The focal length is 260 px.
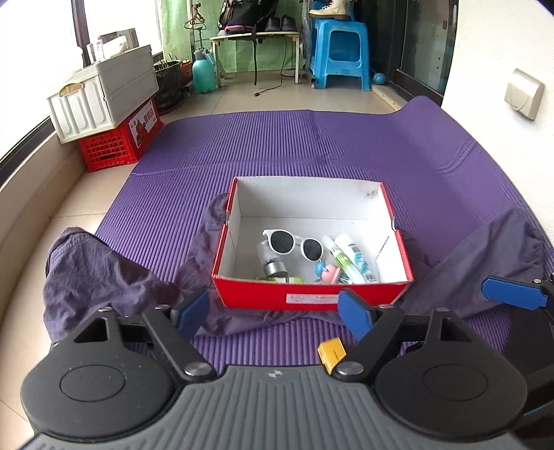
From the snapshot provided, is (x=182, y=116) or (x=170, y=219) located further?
(x=182, y=116)

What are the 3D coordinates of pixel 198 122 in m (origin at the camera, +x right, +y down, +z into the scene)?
(-0.311, -0.441, 0.974)

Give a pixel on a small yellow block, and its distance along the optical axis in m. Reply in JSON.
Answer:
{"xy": [331, 351], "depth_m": 0.338}

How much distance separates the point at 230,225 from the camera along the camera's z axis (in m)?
0.43

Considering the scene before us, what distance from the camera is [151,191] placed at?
661 millimetres

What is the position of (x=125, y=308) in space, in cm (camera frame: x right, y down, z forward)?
(-22.6, 12.0, 33.7)

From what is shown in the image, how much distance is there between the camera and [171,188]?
66.4 centimetres

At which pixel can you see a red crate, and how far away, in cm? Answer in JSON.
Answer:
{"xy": [117, 138], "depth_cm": 73.5}

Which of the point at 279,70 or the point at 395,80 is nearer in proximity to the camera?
the point at 395,80

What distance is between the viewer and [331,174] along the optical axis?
2.264 ft

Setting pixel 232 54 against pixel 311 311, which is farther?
pixel 232 54

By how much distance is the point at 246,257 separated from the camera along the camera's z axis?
0.48 metres

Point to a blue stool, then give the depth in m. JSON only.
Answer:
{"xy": [341, 51], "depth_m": 1.236}

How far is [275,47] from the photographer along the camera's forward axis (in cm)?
139.4

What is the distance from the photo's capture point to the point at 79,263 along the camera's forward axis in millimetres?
335

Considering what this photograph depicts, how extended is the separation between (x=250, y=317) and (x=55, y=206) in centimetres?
78.3

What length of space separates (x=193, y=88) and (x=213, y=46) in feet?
0.95

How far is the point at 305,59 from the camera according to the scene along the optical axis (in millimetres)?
1336

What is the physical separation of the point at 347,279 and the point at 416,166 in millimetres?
531

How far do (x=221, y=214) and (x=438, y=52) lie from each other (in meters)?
1.54

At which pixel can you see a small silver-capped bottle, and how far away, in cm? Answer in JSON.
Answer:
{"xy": [271, 259], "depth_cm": 43.4}
